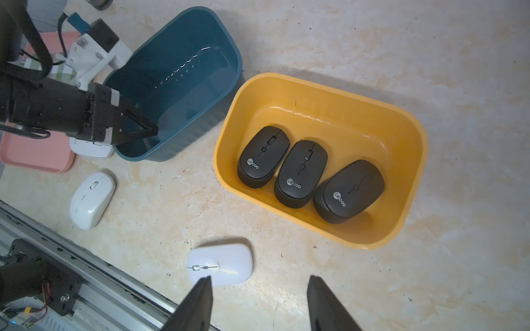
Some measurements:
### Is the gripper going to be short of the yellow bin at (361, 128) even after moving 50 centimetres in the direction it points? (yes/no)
No.

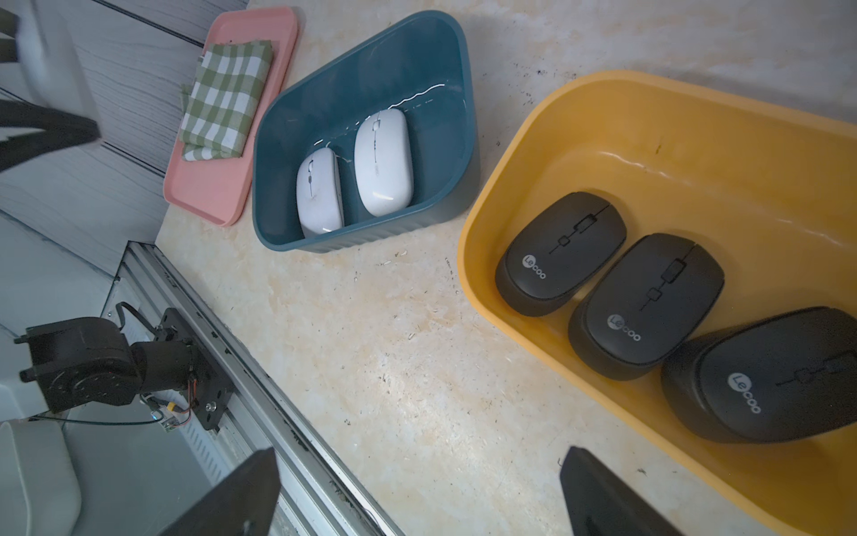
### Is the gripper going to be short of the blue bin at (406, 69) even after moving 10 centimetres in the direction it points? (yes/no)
Yes.

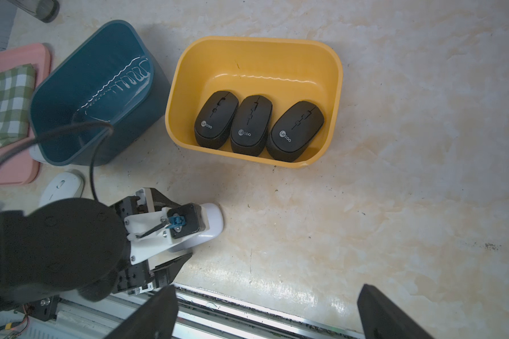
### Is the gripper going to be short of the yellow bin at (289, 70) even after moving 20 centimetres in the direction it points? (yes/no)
Yes.

